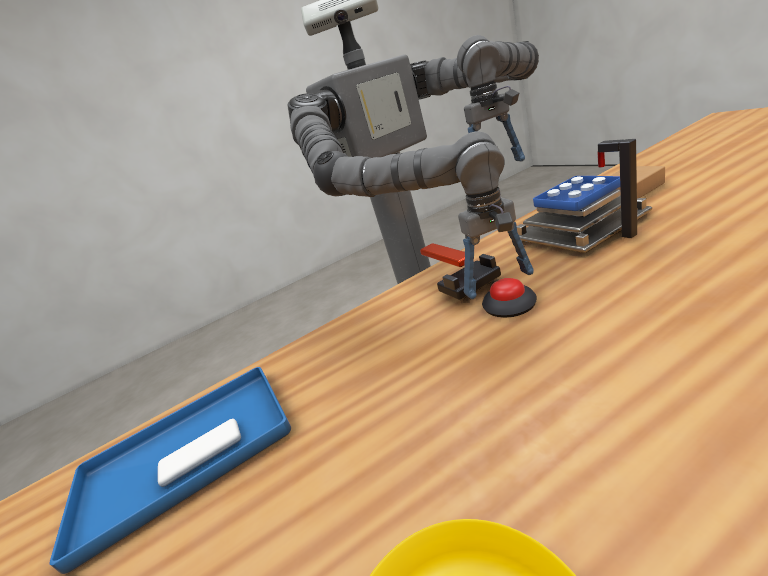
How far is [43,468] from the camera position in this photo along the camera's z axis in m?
2.122

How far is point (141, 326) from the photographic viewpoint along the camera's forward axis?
2990mm

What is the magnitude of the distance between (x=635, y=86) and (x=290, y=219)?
3.113 meters

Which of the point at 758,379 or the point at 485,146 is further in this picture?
the point at 485,146

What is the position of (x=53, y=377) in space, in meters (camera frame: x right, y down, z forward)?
(-2.378, 0.644, 2.801)

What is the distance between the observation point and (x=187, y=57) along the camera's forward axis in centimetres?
270.1

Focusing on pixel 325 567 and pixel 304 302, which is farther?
pixel 304 302

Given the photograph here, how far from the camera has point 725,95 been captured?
9.208ft

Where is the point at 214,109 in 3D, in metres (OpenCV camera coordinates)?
(-1.244, -1.310, 2.857)

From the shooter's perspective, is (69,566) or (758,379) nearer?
(758,379)

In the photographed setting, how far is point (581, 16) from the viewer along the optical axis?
3371mm

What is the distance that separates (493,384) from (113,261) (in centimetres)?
305.3

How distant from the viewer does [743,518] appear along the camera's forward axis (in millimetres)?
375

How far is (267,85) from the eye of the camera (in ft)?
9.790

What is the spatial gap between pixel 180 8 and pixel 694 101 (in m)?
3.783

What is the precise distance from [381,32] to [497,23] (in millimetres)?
1319

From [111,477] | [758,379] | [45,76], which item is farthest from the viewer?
[45,76]

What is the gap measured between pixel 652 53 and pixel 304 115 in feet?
11.071

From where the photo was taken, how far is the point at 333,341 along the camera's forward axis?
890mm

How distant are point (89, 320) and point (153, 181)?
1.108 meters

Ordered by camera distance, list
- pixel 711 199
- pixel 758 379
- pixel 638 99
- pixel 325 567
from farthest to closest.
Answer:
pixel 638 99 → pixel 711 199 → pixel 758 379 → pixel 325 567

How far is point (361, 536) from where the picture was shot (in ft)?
1.547

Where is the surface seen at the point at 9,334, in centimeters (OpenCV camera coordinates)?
(-251.9, 31.3, 261.9)
